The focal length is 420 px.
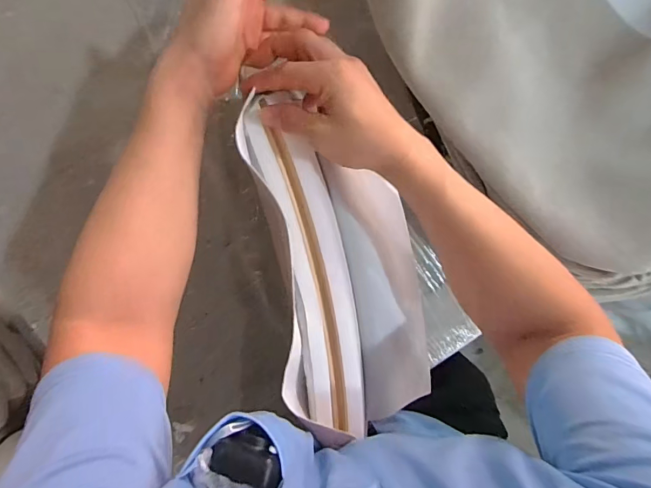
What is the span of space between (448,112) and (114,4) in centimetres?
48.8

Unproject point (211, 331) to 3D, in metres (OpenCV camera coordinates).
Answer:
(-0.173, 0.132, 0.643)

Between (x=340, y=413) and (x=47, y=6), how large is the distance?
673 mm

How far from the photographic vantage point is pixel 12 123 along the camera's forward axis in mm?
619

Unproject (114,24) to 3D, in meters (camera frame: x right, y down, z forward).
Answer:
(-0.298, -0.310, 0.590)

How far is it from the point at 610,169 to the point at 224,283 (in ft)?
1.654

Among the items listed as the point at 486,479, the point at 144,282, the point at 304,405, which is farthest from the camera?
the point at 304,405

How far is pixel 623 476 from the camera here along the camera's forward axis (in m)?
0.255

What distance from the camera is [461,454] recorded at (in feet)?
1.064

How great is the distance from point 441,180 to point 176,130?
0.227m

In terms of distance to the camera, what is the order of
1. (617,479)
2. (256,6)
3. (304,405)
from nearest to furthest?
(617,479)
(256,6)
(304,405)

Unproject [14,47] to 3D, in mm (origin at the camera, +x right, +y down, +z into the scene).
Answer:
(-448, -282, 601)

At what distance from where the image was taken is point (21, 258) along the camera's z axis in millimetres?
642

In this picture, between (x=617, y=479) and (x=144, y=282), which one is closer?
(x=617, y=479)

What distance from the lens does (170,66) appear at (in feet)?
1.085

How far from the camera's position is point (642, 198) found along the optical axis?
45.1 cm

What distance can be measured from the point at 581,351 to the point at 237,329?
1.493ft

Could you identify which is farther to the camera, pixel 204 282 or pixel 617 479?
pixel 204 282

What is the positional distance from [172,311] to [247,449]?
0.141 meters

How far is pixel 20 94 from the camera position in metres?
0.611

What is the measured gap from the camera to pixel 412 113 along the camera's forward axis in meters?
0.590

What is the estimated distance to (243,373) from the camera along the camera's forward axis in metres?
0.645
